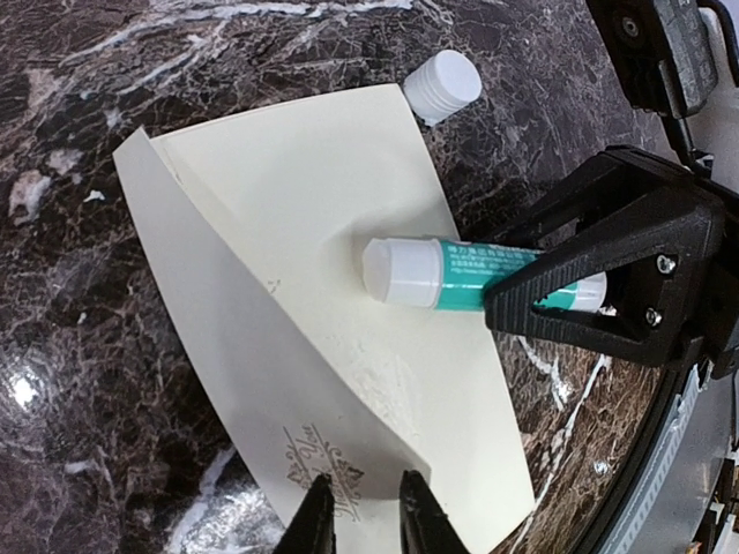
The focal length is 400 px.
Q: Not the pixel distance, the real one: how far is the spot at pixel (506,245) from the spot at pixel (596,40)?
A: Somewhere around 10.2 inches.
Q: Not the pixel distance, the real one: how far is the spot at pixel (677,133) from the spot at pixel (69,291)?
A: Somewhere around 8.0 inches.
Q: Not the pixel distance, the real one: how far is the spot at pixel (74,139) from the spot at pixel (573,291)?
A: Somewhere around 6.6 inches.
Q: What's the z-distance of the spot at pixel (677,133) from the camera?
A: It's roughly 4.1 inches from the lens.
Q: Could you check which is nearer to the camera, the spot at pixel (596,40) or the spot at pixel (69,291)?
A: The spot at pixel (69,291) is closest.
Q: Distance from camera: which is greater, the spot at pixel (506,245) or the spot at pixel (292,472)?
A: It would be the spot at pixel (506,245).
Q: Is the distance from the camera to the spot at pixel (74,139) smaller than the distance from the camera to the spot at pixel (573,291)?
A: yes
